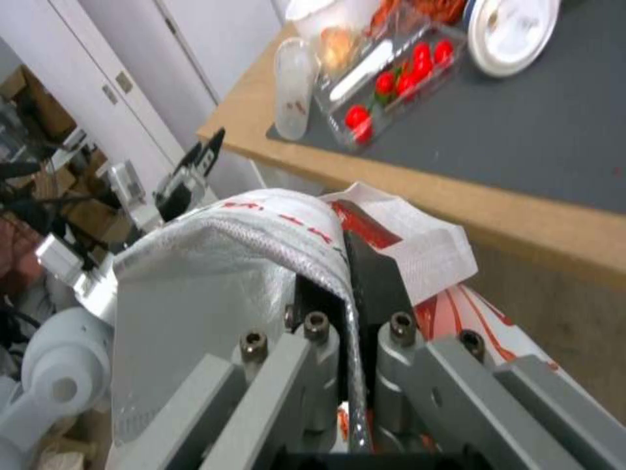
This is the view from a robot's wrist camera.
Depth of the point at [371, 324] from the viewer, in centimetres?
9.4 cm from the camera.
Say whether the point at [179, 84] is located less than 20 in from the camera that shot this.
no
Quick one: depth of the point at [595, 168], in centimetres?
It's 27.8 cm away.
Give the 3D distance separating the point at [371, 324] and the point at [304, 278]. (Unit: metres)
Close to 0.029 m.
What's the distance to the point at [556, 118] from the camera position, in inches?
Roughly 12.8 in from the viewpoint.
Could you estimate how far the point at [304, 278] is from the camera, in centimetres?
Maybe 11.2 cm.
